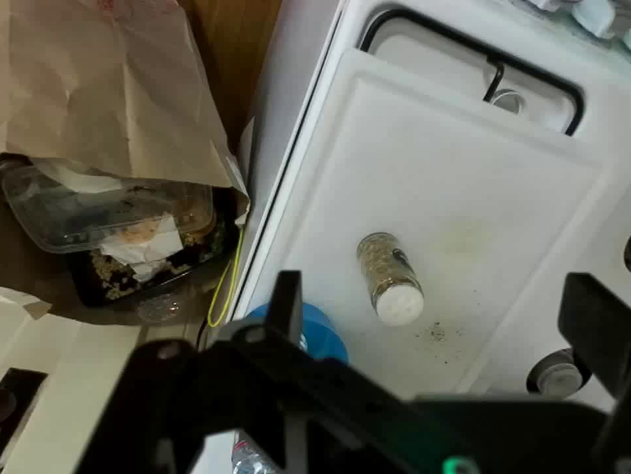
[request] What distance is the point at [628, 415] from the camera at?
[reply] 79 mm
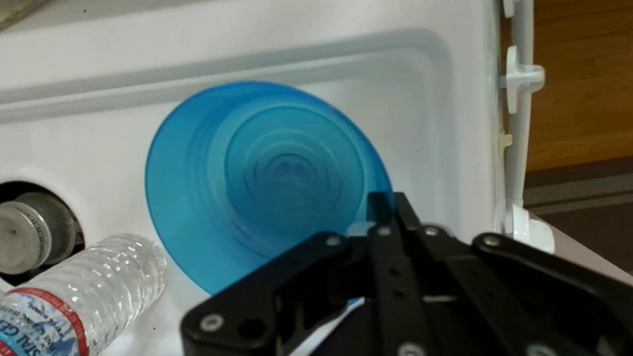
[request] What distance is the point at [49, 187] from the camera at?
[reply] 299 mm
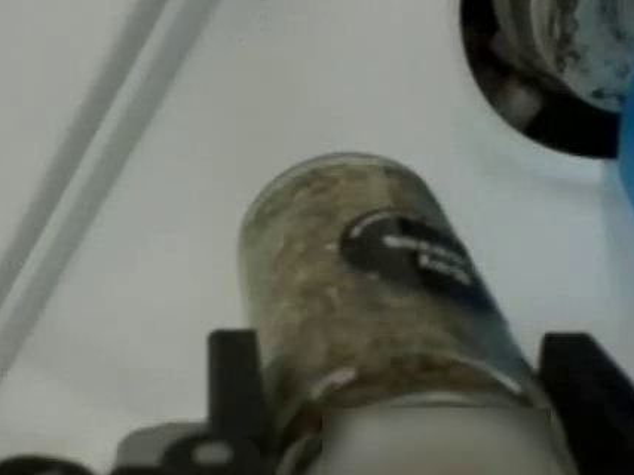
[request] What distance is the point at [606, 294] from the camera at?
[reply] 348 mm
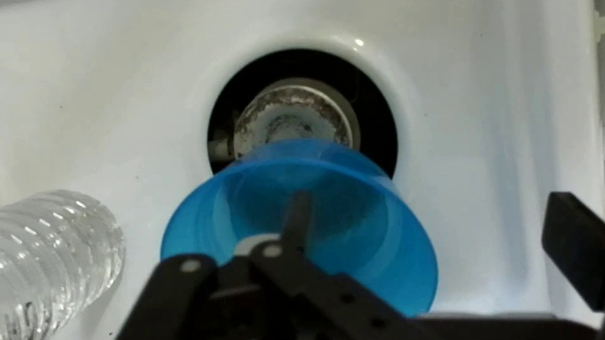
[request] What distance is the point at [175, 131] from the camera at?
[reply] 260 mm
